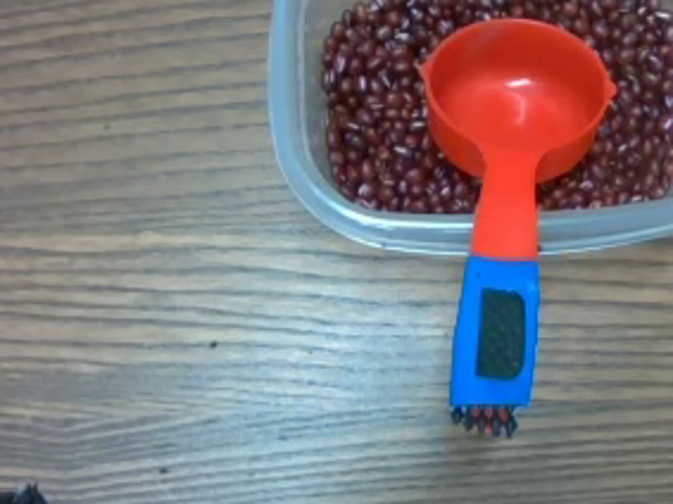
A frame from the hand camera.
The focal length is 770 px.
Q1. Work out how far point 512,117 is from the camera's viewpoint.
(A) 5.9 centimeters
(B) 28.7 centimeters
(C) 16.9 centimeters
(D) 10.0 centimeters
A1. (B) 28.7 centimeters

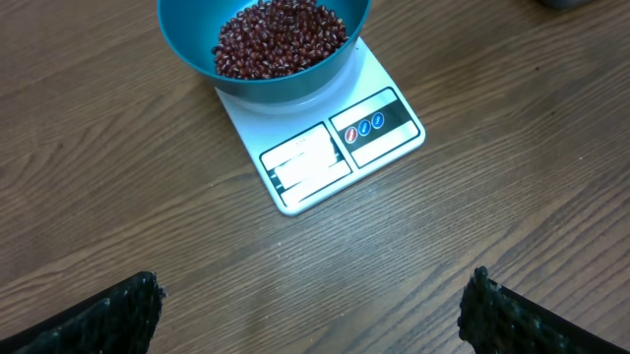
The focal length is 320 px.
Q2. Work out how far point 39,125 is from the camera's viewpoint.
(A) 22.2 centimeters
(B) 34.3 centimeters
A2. (B) 34.3 centimeters

